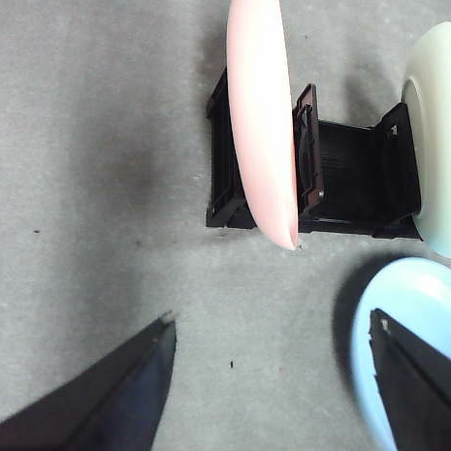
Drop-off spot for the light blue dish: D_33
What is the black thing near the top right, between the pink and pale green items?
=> It is a black rack holding dishes upright.
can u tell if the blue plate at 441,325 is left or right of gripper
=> right
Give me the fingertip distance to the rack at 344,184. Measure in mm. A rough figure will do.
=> 330
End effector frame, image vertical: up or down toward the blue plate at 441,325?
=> down
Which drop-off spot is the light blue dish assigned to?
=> The light blue dish is assigned to D_33.
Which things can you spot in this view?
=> I can see a black rack, a pink dish, a pale green dish, a light blue dish and two dark gripper fingers on a grey surface.
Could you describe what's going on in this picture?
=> A black rack sits on a grey surface, holding a pink dish upright, with a pale green dish standing at its right end. A light blue dish lies on the surface below the rack. Dark gripper fingers reach in from the bottom corners.
